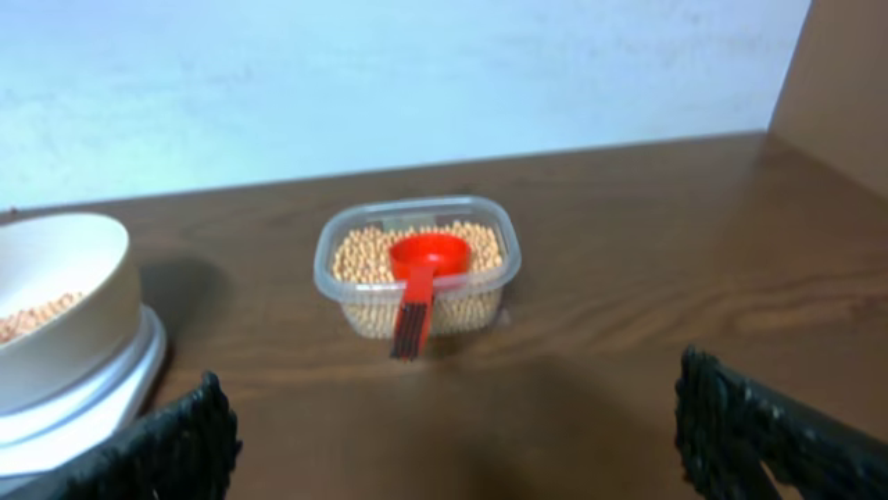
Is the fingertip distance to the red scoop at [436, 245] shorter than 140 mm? no
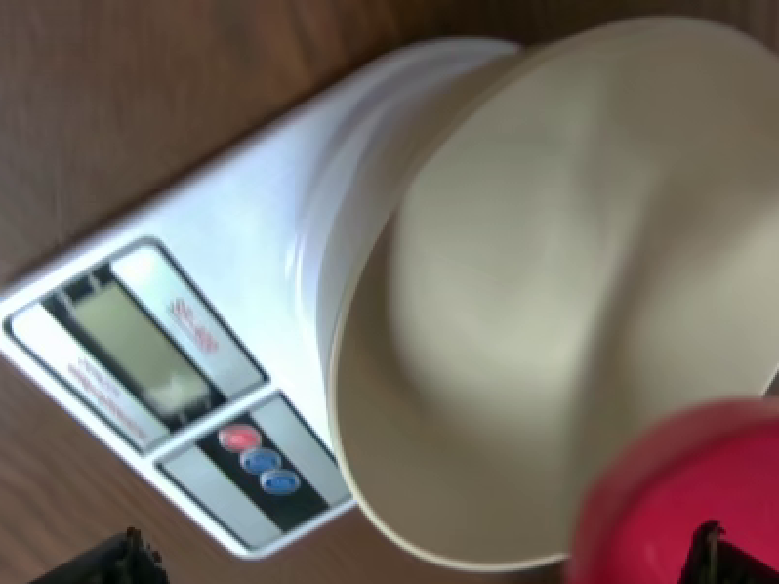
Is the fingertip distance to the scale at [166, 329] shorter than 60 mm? no
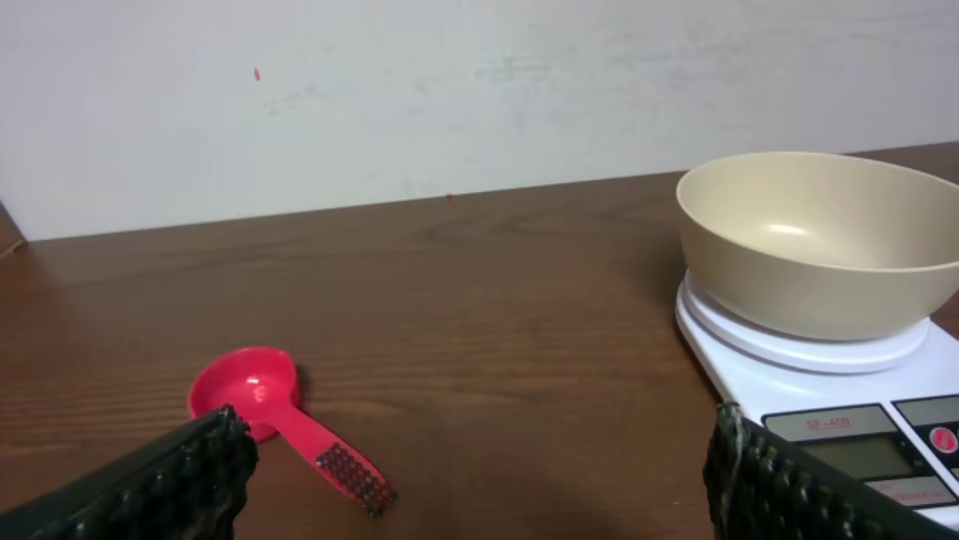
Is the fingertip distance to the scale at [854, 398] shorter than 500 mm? yes
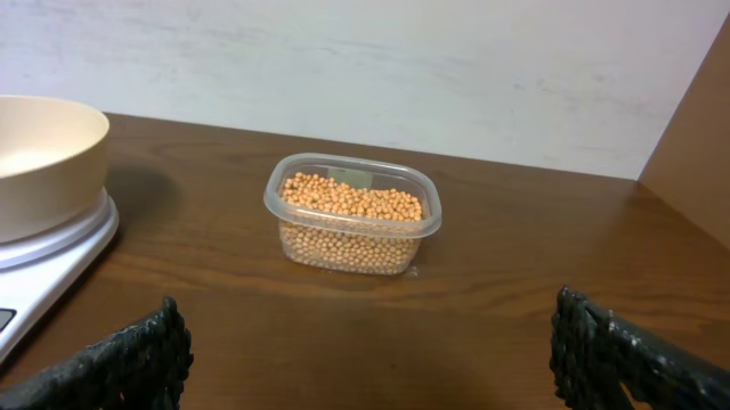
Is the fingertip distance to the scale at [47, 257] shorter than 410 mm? yes
